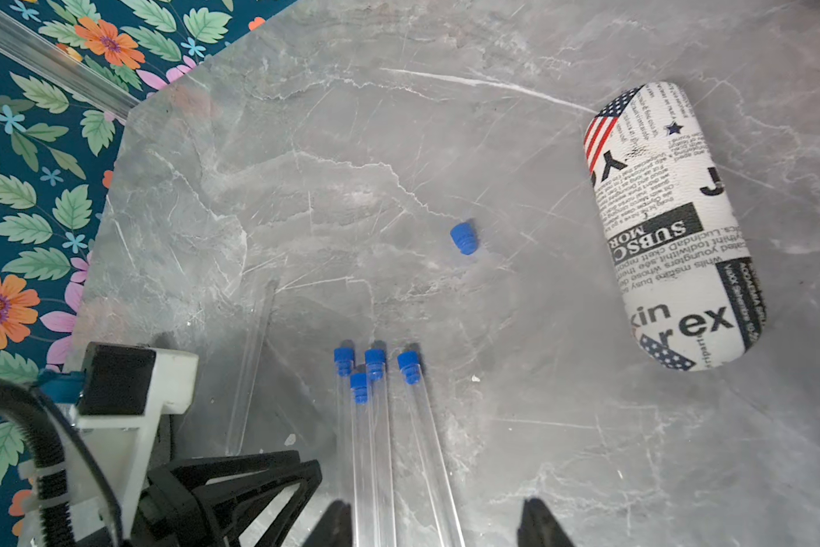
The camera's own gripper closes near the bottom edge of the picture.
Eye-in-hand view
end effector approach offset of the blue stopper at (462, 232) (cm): 21.7
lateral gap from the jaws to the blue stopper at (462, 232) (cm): 2.7 right
